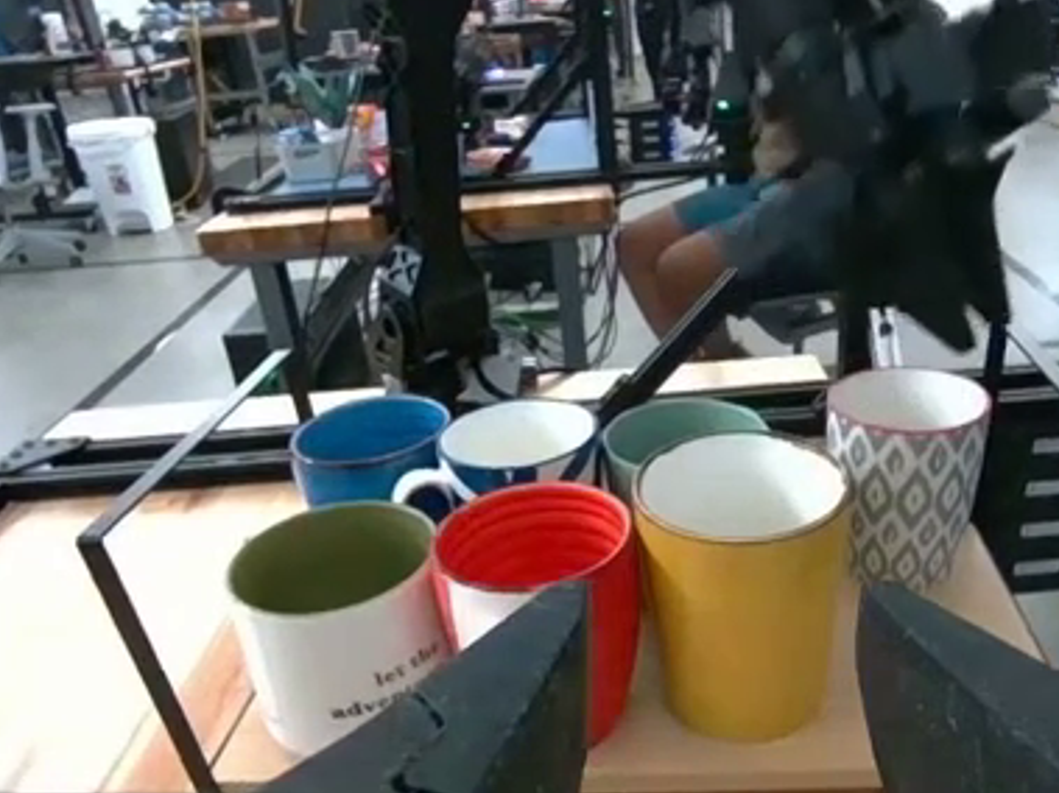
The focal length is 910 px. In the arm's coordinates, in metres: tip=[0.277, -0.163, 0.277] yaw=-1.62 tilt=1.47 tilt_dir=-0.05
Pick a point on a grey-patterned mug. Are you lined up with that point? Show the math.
Grey-patterned mug: pixel (909, 473)
Going straight down, the gripper lands: below the picture
Offset right in the picture ≈ 0.114 m
Offset up in the picture ≈ 0.326 m
Picture right, in the arm's axes = (cos(yaw), sin(yaw)) = (cos(-1.62), sin(-1.62)) = (-0.049, -0.999)
Picture up, in the arm's axes = (-sin(yaw), cos(yaw)) = (0.999, -0.049)
Move = offset right × picture right + offset up × picture up = 0.114 × (-0.049, -0.999) + 0.326 × (0.999, -0.049) = (0.320, -0.130) m
Goal = tip + move = (0.277, -0.163) + (0.320, -0.130) = (0.597, -0.293) m
Distance to move = √(0.320² + (-0.130)²) = 0.345 m
Lined up (within 0.02 m)? 0.345 ≥ 0.02, so no
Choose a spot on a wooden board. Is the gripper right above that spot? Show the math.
Wooden board: pixel (680, 766)
Going straight down, the gripper lands: below the picture
Offset right in the picture ≈ -0.008 m
Offset up in the picture ≈ 0.221 m
Picture right, in the arm's axes = (cos(yaw), sin(yaw)) = (cos(-1.62), sin(-1.62)) = (-0.049, -0.999)
Picture up, in the arm's axes = (-sin(yaw), cos(yaw)) = (0.999, -0.049)
Move = offset right × picture right + offset up × picture up = -0.008 × (-0.049, -0.999) + 0.221 × (0.999, -0.049) = (0.221, -0.003) m
Goal = tip + move = (0.277, -0.163) + (0.221, -0.003) = (0.498, -0.166) m
Distance to move = √(0.221² + (-0.003)²) = 0.221 m
Lined up (within 0.02 m)? 0.221 ≥ 0.02, so no
